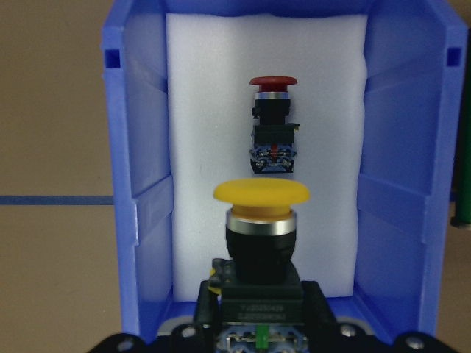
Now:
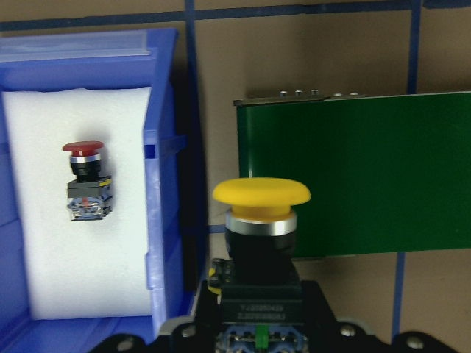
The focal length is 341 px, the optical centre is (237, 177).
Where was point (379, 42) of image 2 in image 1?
out of view
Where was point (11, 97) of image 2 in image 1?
[176, 20]
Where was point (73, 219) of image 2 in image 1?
[256, 171]
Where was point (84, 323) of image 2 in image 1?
hidden
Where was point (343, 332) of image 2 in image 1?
on the gripper
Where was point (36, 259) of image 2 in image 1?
[186, 227]
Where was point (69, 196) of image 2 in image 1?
[256, 142]
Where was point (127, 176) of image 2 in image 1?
[310, 124]
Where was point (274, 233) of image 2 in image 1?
moved
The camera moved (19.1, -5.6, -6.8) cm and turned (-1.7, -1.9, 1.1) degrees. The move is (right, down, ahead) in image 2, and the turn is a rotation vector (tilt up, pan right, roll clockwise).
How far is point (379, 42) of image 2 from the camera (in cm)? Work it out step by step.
Same point in image 1: out of view, so can't triangulate
Depth ≈ 36.5 cm
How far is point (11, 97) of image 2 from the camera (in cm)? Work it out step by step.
Same point in image 1: (176, 20)
Lens distortion: small
With the camera's turn undone = (176, 20) rotated by (1.7, 1.9, -1.1) degrees = (184, 10)
Shift in x = 184 − 11 = 173 px
Pixels from centre = 184 − 237 = -53 px
Depth = (focal length × move right − pixels from centre × move ahead) / shift = (341 × 19.1 − (-53) × (-6.8)) / 173 = (6513.1 − 360.4) / 173 = 6152.7 / 173 = 35.6 cm
